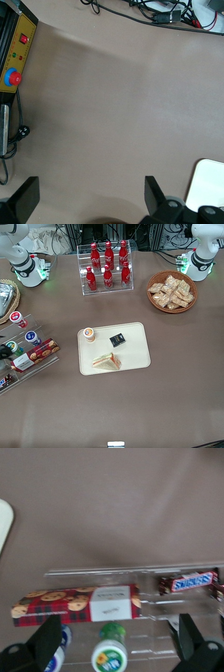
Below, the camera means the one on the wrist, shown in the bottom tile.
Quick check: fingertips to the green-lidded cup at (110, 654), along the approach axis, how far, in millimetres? 146 mm
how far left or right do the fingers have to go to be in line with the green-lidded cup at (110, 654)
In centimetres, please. 2.9 cm to the left
